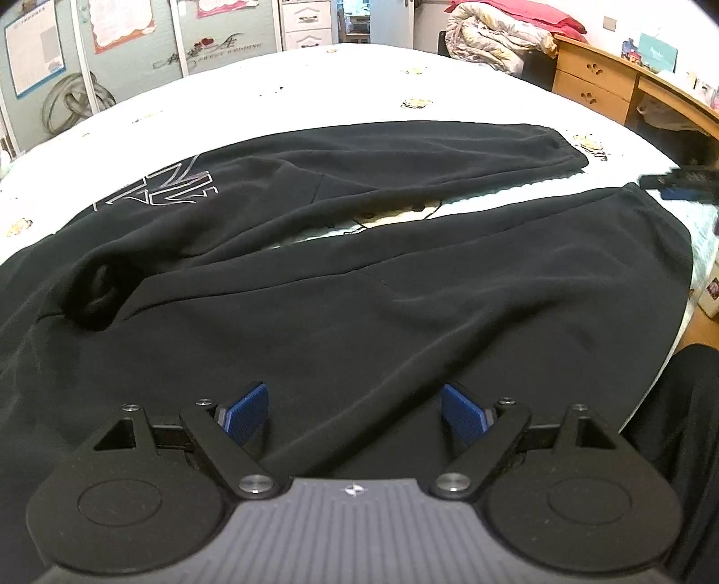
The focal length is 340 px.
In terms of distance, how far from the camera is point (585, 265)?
210mm

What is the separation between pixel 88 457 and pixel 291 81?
863 millimetres

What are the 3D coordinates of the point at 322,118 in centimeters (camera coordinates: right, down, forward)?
(-4.8, -28.7, 45.7)

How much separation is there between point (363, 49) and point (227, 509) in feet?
4.817

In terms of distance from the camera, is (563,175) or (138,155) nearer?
(563,175)

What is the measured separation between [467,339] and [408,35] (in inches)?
111.38

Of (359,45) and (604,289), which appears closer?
(604,289)

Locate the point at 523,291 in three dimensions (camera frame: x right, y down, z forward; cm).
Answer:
(9.9, -0.8, 17.8)

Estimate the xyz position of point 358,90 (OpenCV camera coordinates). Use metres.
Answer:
(0.010, -0.440, 0.583)

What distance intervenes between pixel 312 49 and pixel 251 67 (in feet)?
1.329

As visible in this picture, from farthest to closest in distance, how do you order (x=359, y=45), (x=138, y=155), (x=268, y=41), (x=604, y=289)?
(x=268, y=41)
(x=359, y=45)
(x=138, y=155)
(x=604, y=289)

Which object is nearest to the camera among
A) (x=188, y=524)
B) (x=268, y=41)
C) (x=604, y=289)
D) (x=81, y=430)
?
(x=188, y=524)

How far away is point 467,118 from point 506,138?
14.6cm

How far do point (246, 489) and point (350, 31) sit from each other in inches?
140.84

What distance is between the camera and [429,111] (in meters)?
0.478

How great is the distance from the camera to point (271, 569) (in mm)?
39

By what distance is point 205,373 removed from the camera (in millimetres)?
175

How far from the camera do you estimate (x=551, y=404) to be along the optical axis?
0.142 m

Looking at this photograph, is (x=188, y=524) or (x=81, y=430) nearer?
(x=188, y=524)

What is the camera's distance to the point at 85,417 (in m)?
0.146

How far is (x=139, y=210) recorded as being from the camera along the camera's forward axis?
28.5 centimetres

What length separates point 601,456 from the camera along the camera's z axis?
0.184 feet

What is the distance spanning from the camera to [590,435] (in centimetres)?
7.5
